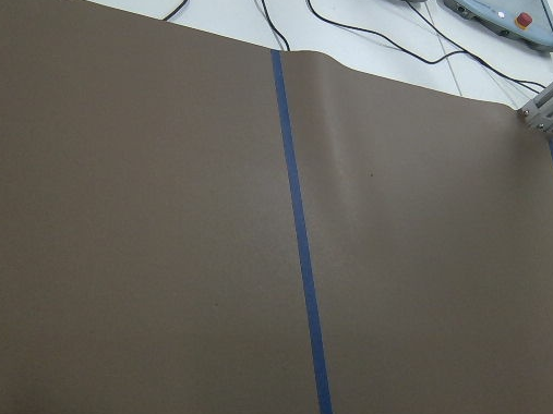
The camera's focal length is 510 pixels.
Input: Tell me how far into the scene the spot at pixel x=223, y=346 sits, measured from the camera.
A. 0.36 m B. 0.66 m
Output: A
Input: Give the range difference of the spot at pixel x=499, y=55 relative to the spot at pixel x=350, y=74.
A. 0.62 m B. 0.41 m
Output: B
Input: Please compute the straight-line distance between the spot at pixel x=350, y=74 and the spot at pixel x=223, y=346.
A. 1.01 m B. 0.60 m C. 0.36 m
Output: C
Input: How do the spot at pixel x=173, y=292 and the spot at pixel x=319, y=119 compare, which is closer to the camera?
A. the spot at pixel x=173, y=292 B. the spot at pixel x=319, y=119
Output: A
Input: distance the spot at pixel x=319, y=119 and the spot at pixel x=38, y=293
A. 0.21 m B. 0.31 m
Output: B
Input: Tell me the distance from the viewpoint to the spot at pixel x=38, y=293.
A. 0.33 m B. 0.58 m
Output: A
Input: the camera and the spot at pixel x=40, y=389 less than 0.23 m apart?
A. No B. Yes
Output: A
